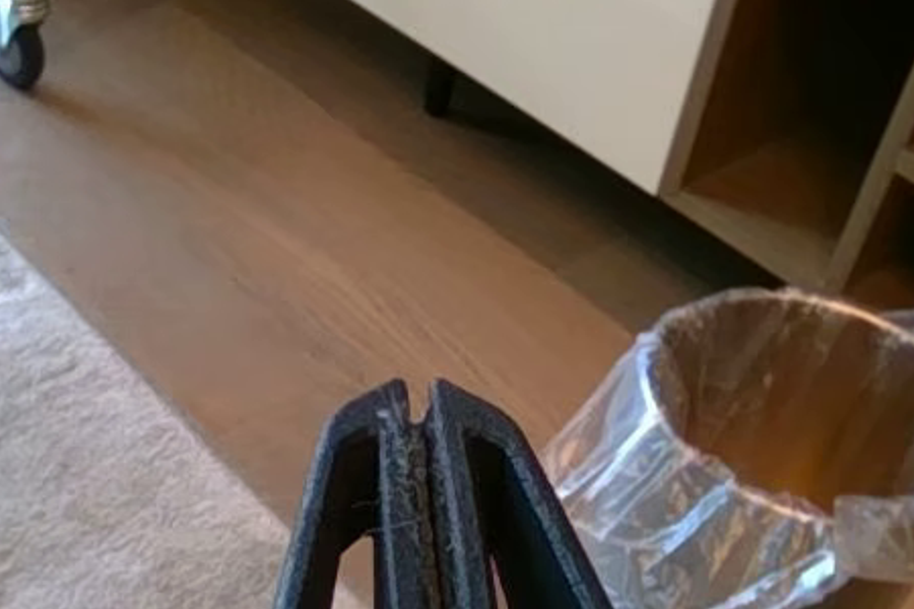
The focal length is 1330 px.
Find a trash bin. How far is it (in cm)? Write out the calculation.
Location: (876, 435)
Edge pixels: (595, 392), (903, 603)
Apparent size = √((903 - 595)² + (603 - 392)²) = 373 px
Real size ≈ 21.1 cm
Depth = focal length × real size / apparent size = 1330 × 21.1 / 373 = 75.2 cm
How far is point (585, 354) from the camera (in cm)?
125.3
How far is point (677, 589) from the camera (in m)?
0.69
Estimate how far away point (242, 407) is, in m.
1.17
